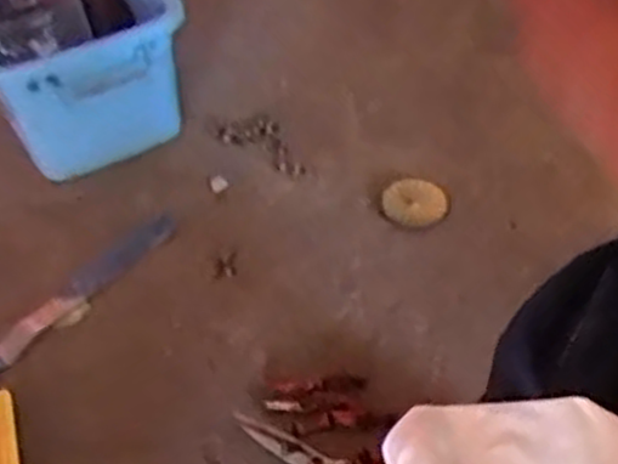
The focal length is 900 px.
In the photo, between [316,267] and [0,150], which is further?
[0,150]

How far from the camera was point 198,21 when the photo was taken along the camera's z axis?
1.080 m

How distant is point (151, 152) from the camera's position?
962mm

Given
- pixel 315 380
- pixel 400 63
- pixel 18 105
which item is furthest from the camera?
pixel 400 63

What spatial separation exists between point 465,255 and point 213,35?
388mm

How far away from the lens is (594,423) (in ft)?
1.004

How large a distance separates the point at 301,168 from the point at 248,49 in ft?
0.557

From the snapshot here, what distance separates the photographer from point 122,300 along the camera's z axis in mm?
844

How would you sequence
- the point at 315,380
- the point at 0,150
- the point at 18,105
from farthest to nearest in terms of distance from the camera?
the point at 0,150, the point at 18,105, the point at 315,380

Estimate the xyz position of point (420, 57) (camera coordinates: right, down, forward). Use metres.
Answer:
(0.135, -0.208, 1.089)

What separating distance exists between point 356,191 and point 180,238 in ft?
0.607

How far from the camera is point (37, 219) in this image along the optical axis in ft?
3.103

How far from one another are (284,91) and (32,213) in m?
0.285

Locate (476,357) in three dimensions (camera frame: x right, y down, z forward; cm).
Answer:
(15.7, 11.8, 83.1)

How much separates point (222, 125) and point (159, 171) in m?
0.082

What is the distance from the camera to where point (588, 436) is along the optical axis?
1.001ft

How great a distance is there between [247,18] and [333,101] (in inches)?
6.23

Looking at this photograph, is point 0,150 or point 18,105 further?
point 0,150

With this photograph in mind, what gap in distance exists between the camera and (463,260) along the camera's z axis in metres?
0.888

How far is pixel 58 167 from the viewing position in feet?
3.048

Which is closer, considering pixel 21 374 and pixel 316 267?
pixel 21 374

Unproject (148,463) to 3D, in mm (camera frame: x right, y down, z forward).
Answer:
(-132, 194, 775)

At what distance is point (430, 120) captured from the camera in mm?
1019
